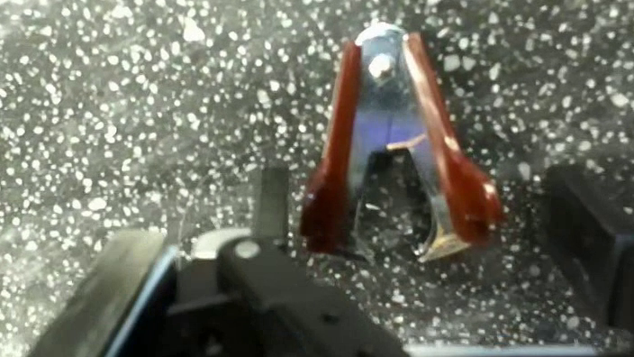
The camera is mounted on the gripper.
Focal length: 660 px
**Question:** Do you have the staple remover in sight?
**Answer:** yes

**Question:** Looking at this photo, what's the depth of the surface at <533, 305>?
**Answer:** ~8.0 inches

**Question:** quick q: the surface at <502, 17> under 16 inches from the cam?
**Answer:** yes

